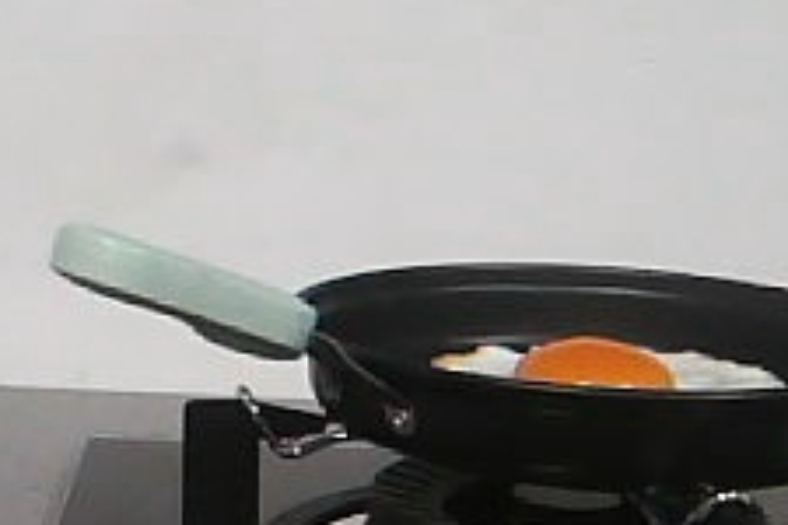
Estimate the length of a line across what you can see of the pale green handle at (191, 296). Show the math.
Real span ~ 6.3 cm
Edges: (55, 251), (311, 336)
Apparent span = sqrt((311 - 55)**2 + (336 - 251)**2) = 270 px
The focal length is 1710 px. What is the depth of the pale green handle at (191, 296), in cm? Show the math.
Distance = focal length * real span / apparent span = 1710 * 6.3 / 270 = 39.9 cm
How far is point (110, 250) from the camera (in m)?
0.365
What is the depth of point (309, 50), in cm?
70.5
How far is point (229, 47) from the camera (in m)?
0.704
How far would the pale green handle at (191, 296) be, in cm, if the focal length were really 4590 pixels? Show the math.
Distance = focal length * real span / apparent span = 4590 * 6.3 / 270 = 107.1 cm
